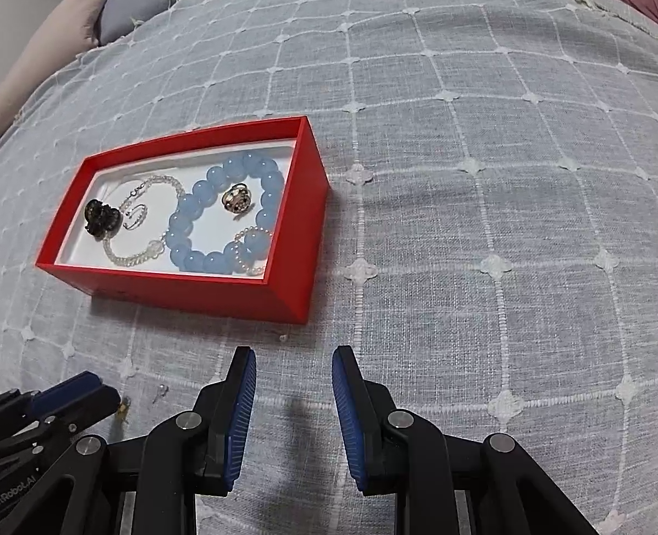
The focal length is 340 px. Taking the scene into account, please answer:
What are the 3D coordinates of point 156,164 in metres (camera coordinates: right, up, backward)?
(-0.111, 0.068, -0.194)

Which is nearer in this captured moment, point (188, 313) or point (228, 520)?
point (228, 520)

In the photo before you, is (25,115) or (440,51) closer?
(440,51)

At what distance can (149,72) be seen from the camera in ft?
1.21

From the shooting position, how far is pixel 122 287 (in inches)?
6.51

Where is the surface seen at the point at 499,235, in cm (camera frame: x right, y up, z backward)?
(9.3, 1.7, -16.9)

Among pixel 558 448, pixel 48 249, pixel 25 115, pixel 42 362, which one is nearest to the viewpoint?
pixel 558 448

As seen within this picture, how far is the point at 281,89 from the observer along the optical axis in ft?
0.86

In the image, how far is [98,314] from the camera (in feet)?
0.68

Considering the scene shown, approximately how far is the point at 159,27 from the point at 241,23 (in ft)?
0.82

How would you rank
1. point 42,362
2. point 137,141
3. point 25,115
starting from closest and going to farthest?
point 42,362 < point 137,141 < point 25,115

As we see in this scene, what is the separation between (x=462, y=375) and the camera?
5.65 inches

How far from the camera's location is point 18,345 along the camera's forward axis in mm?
215

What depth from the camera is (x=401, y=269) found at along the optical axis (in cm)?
17.3

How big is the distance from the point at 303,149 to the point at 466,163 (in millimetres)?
104

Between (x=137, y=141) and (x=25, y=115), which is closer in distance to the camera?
(x=137, y=141)

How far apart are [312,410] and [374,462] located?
88mm

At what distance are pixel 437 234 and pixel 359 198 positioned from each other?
51 millimetres

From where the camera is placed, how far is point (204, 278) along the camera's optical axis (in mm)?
129

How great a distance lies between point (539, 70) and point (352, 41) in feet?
0.59

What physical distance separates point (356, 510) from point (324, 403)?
0.06 metres

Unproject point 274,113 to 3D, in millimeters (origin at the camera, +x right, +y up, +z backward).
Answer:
(-42, 124, -250)

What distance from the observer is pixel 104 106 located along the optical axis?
14.28 inches
